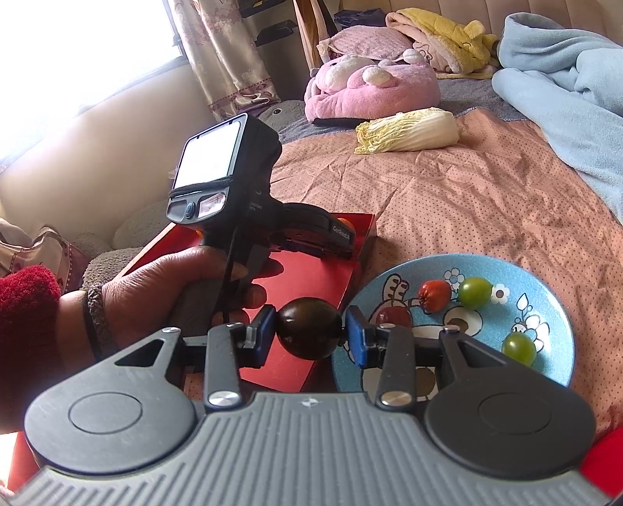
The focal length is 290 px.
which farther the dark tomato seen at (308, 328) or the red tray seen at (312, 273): The red tray.
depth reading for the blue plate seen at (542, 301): 193 millimeters.
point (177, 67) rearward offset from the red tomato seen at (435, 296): 1091 millimeters.
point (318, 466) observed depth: 38 millimeters.
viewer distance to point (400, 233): 350 millimeters.
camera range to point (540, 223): 275 millimeters.
